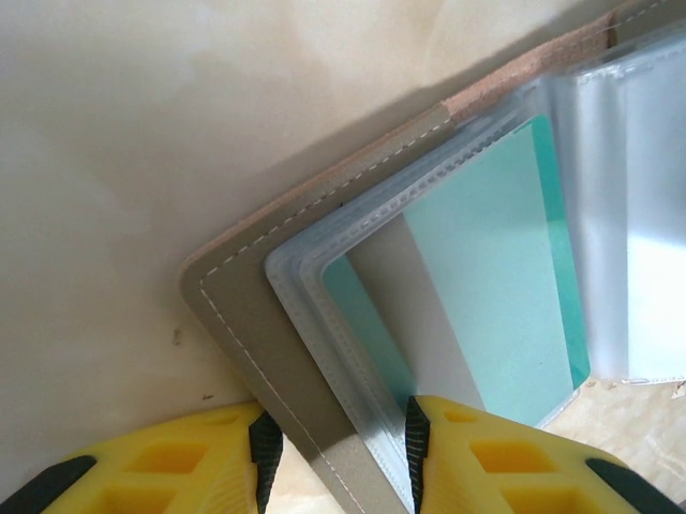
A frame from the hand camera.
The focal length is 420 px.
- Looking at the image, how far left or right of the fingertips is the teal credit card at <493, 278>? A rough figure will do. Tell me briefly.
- 33 millimetres right to line up with the teal credit card at <493, 278>.
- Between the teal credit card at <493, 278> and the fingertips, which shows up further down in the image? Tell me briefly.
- In the image, the fingertips appear further down.
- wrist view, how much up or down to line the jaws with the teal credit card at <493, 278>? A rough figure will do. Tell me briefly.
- Approximately 28 millimetres up.
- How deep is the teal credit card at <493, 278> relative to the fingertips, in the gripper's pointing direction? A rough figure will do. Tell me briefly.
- 11 millimetres along the approach axis.
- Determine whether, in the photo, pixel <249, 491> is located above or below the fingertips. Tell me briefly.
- Pixel <249, 491> appears below the fingertips in the photo.
